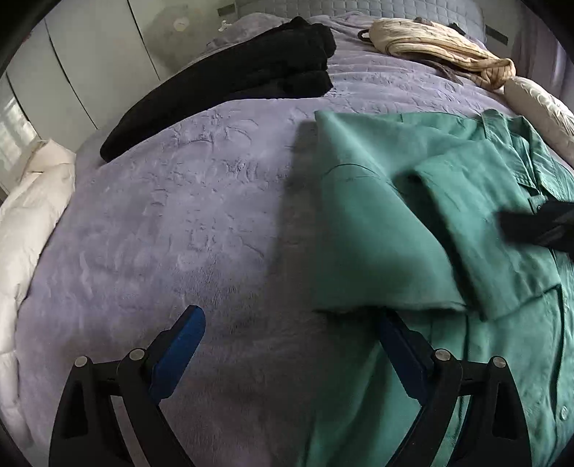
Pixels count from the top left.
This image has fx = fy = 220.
Prompt: Quick one: depth of the purple bedspread at (178, 215)? Report lengths in millimeters.
Response: about 199 mm

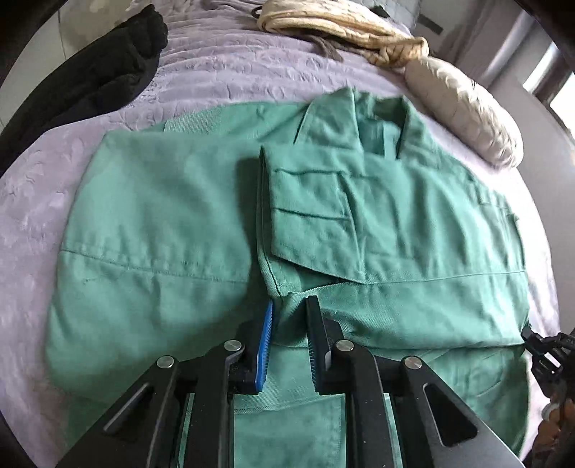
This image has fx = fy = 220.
Prompt: Quick one: depth of the green jacket at (151, 230)? Report lengths in millimeters.
Response: about 133 mm

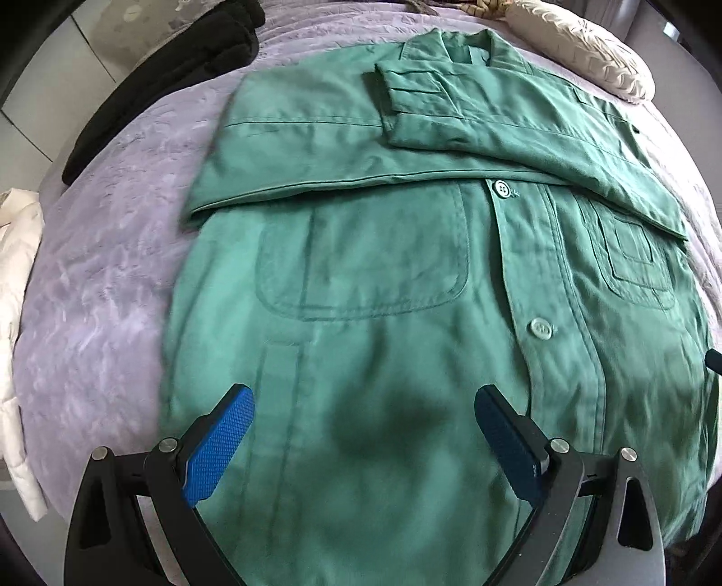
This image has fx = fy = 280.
Prompt: Quick one: depth of the spot at (358, 355)? Report lengths in millimeters.
Response: about 178 mm

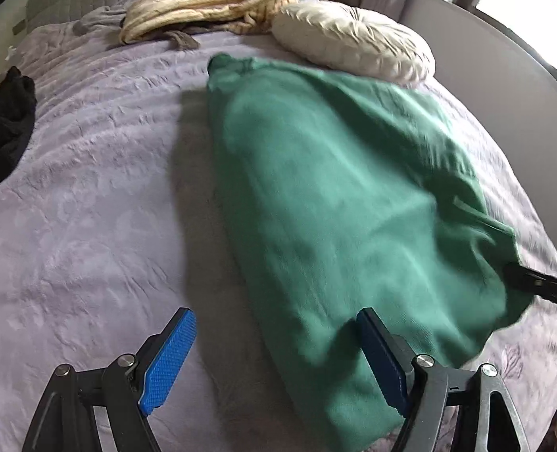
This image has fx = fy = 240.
Prompt: Quick one: depth of the spot at (161, 220)? Report lengths in millimeters.
Response: about 216 mm

